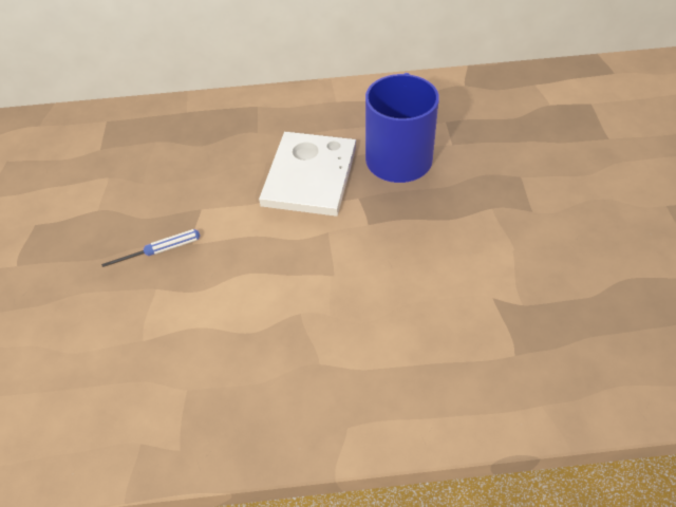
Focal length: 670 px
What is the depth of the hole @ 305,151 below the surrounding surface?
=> 1.0 centimeters
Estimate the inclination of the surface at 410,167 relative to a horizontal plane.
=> 90 degrees
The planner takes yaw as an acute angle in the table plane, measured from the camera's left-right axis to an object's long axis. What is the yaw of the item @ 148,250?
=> 23 degrees
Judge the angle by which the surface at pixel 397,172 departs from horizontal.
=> 90 degrees
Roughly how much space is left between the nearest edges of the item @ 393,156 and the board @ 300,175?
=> 1.5 centimeters
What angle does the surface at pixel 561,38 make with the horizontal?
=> 90 degrees
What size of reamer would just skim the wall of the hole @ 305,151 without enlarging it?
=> 3.2 centimeters
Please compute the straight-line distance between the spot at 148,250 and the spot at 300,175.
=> 19.5 centimeters
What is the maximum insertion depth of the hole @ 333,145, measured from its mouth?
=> 0.6 centimeters
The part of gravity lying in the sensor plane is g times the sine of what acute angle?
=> 39 degrees
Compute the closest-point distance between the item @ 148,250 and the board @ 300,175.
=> 7.8 centimeters
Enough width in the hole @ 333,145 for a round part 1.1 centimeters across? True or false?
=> True
